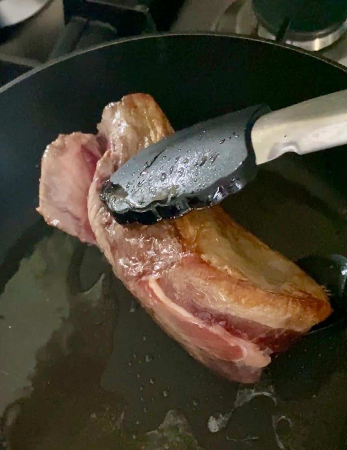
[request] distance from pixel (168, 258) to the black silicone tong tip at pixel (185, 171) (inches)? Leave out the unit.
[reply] 2.0
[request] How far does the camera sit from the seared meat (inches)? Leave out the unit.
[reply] 15.4
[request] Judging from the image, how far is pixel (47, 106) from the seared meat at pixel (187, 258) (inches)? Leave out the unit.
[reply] 6.9
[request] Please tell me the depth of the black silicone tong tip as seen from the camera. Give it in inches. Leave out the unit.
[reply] 14.4
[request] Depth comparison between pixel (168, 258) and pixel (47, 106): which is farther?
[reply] pixel (47, 106)
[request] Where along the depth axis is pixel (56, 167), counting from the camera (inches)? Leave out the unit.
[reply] 18.6
